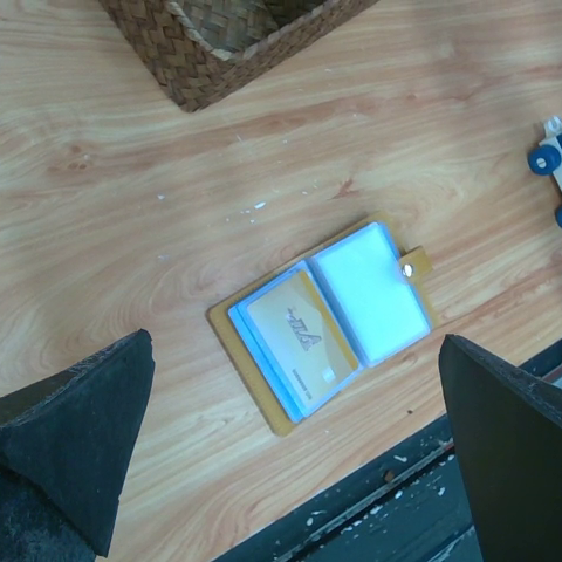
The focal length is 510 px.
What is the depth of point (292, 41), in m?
0.332
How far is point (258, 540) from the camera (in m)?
0.352
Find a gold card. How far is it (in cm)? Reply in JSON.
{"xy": [289, 313], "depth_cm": 35.7}
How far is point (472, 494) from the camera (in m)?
0.123
